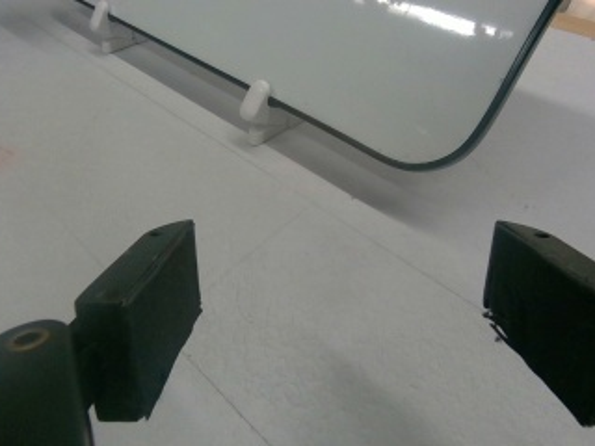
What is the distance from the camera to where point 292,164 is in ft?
0.74

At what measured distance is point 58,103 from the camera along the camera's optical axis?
10.56 inches

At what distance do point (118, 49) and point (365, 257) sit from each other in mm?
263

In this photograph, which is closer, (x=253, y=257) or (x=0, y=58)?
(x=253, y=257)

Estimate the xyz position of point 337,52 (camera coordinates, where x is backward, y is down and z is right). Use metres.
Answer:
(-0.198, -0.084, 0.020)

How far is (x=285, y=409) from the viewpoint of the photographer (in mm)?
141

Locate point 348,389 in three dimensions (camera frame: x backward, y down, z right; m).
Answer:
(-0.145, 0.060, 0.018)

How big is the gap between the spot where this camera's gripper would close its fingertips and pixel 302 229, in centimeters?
8.3

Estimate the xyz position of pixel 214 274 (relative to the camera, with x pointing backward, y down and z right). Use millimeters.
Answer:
(-179, 22, -36)

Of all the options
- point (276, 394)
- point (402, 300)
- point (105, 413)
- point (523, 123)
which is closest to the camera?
point (105, 413)

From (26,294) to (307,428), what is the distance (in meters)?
0.13

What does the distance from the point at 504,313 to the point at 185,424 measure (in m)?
0.11

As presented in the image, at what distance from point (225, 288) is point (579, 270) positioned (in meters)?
0.13

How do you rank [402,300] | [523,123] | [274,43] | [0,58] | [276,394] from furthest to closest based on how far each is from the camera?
[0,58] → [523,123] → [274,43] → [402,300] → [276,394]

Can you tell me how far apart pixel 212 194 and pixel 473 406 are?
5.91 inches

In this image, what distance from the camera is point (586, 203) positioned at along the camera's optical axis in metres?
0.20

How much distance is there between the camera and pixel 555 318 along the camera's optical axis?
7.5 cm

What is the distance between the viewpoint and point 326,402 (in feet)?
0.47

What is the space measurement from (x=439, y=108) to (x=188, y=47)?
164mm

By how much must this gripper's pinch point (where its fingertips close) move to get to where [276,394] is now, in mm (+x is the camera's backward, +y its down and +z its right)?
(-32, 55, -19)

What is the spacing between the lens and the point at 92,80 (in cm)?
28.7

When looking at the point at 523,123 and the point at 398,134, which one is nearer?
the point at 398,134

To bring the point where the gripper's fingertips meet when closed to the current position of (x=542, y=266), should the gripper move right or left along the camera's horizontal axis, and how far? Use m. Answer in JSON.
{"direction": "right", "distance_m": 0.037}

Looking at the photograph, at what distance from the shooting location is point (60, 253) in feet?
0.61

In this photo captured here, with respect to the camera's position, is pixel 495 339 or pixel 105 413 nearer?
pixel 105 413

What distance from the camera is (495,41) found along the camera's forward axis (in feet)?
0.53

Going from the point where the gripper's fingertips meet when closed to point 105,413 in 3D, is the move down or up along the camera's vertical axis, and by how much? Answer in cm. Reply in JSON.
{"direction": "down", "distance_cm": 2.6}
